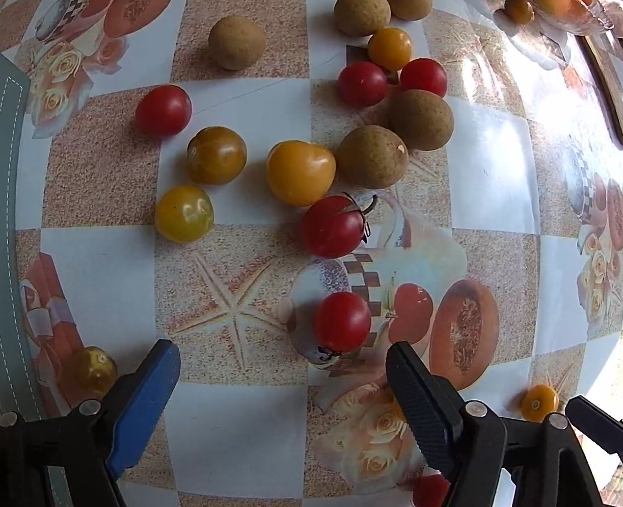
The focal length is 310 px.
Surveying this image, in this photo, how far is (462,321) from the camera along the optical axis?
13.1cm

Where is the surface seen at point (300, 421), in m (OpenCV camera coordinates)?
(-0.004, 0.072, 0.122)

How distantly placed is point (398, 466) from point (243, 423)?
0.081 metres

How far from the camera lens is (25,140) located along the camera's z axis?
10.6 centimetres

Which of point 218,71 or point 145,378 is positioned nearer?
point 145,378

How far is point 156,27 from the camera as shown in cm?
11.5

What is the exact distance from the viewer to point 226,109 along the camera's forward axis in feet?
0.393

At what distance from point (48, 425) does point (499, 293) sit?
0.184 metres

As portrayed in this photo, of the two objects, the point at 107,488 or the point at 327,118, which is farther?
the point at 327,118

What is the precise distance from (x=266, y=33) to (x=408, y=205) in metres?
0.104

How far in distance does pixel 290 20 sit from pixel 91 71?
10.5 cm

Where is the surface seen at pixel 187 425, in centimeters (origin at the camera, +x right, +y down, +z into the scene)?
(-5.3, 7.6, 11.6)

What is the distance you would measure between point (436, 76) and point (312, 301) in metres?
0.110

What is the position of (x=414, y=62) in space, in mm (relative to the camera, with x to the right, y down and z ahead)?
(47, -83, 115)

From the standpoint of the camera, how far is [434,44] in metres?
0.132

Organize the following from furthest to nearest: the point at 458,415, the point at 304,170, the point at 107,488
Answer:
the point at 304,170 → the point at 458,415 → the point at 107,488

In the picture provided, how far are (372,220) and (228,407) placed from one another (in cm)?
9.9

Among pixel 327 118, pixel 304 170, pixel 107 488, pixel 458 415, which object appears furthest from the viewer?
pixel 327 118

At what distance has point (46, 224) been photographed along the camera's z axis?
10.8 cm

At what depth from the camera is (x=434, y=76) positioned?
0.114 metres

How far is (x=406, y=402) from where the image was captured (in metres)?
0.095

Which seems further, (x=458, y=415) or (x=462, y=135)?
(x=462, y=135)

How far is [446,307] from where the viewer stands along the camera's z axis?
0.427 ft
